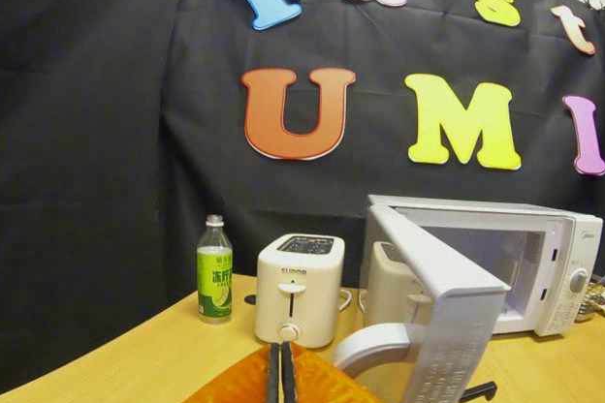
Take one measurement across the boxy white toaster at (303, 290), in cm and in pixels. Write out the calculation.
True size ≈ 11.7 cm
Opposite edges: (257, 285), (339, 294)
Size in pixels = √((339 - 257)² + (294 - 285)²) = 82 px
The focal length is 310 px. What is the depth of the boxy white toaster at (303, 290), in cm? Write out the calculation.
Distance = focal length × true size / size in pixels = 310 × 11.7 / 82 = 44.2 cm
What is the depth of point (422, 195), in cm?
74.4
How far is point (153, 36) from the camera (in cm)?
72.1
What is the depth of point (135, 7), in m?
0.64
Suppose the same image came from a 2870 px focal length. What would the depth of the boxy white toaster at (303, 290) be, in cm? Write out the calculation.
Distance = focal length × true size / size in pixels = 2870 × 11.7 / 82 = 409.5 cm
